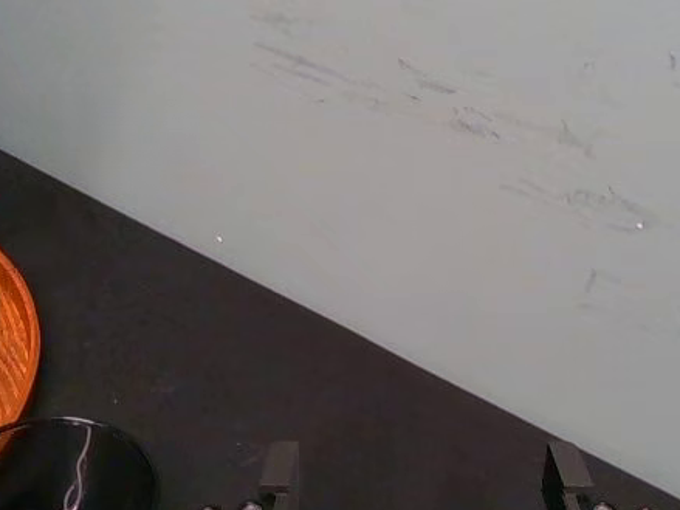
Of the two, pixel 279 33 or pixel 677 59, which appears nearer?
pixel 677 59

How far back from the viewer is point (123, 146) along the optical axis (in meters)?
0.482

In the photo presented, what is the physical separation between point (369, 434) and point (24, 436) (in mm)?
189

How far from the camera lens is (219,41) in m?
0.422

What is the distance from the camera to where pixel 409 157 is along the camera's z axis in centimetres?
39.4

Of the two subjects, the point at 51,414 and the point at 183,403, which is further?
the point at 183,403

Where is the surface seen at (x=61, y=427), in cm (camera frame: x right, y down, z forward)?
(-10.3, 6.4, 23.4)

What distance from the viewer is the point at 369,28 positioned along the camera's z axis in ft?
1.242

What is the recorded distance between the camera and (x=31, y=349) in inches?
12.69

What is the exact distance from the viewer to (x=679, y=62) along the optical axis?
0.316 meters

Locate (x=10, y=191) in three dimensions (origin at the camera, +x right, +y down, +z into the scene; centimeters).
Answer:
(-24.4, -4.7, 48.1)

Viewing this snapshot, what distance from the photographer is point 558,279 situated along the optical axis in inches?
14.96

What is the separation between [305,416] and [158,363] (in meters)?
0.090

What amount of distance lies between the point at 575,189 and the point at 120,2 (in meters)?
0.334

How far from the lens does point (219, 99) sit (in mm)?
437

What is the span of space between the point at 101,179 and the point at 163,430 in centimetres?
25.6

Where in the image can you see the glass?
[42, 509]

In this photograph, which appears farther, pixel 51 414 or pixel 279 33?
pixel 279 33
